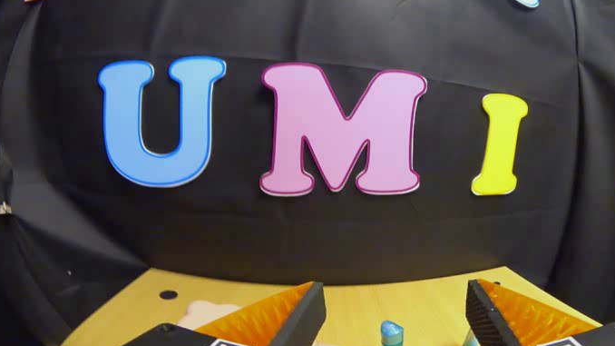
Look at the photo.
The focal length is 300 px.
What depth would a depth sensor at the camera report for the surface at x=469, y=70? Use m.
0.588 m from the camera.
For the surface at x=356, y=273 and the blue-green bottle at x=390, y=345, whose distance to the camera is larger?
The surface at x=356, y=273 lies farther out.
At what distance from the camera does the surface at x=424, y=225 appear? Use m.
Roughly 0.656 m from the viewpoint.
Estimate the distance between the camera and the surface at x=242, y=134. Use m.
Roughly 0.611 m from the viewpoint.
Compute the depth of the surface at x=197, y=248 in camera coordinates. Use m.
Its depth is about 0.708 m.
